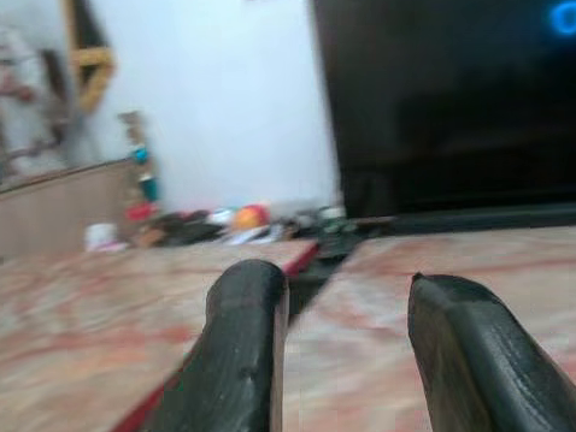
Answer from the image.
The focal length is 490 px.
distance from camera to the spot at x=241, y=274: 9.4 centimeters
distance from camera to the spot at x=110, y=259: 107.3 centimeters
distance from camera to the spot at x=112, y=267: 100.7 centimeters
distance from camera to the spot at x=103, y=265: 103.2 centimeters
